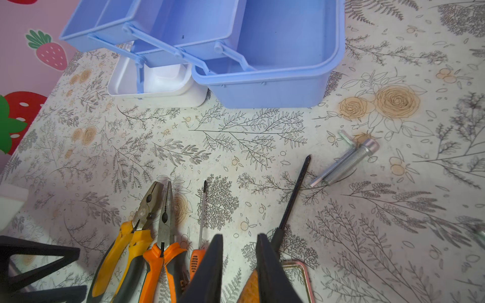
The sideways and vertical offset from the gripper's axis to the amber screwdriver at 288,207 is 54 millimeters to the right and 47 millimeters down.
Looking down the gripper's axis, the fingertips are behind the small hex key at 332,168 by 90 millimeters.
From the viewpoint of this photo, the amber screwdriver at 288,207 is 181 millimeters away.
